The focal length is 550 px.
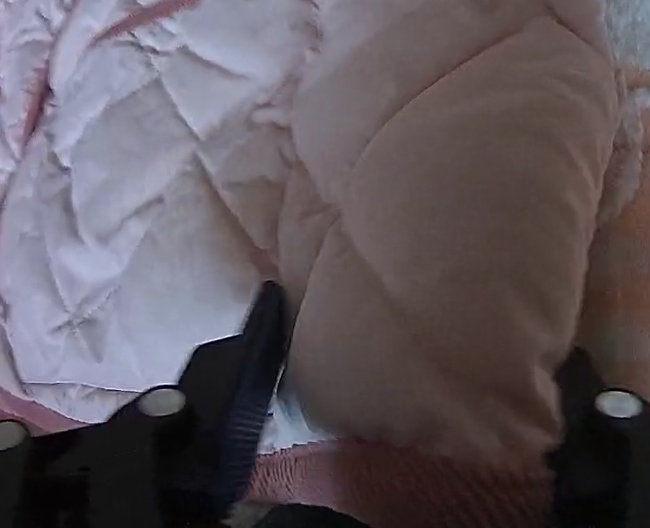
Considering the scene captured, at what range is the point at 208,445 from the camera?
79mm

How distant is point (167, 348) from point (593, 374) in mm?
114

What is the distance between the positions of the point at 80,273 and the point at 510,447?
15.2 centimetres

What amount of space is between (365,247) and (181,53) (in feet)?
0.426

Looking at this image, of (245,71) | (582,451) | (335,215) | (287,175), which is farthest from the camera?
(245,71)

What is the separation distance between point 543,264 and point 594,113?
3.7cm

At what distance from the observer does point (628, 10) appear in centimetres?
12.9

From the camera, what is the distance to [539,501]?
0.084 m

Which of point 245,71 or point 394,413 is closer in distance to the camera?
point 394,413

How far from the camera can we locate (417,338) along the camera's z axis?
0.320ft

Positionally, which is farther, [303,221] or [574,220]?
[303,221]

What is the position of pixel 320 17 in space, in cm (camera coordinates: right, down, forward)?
(-0.3, -7.7, 16.0)

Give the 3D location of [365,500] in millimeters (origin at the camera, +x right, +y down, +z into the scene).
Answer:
(7, 47, 101)

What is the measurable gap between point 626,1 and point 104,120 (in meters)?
0.195

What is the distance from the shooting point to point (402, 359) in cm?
9.8

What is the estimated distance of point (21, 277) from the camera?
206 mm

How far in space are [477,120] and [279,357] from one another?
6.2 centimetres

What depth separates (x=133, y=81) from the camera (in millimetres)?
204

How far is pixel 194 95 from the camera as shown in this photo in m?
0.181

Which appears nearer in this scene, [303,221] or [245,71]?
[303,221]

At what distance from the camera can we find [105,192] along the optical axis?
18.6cm

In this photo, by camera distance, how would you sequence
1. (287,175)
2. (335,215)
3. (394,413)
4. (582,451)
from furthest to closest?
(287,175) > (335,215) > (394,413) > (582,451)

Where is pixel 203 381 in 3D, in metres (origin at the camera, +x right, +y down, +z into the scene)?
(-0.021, 0.021, 0.092)
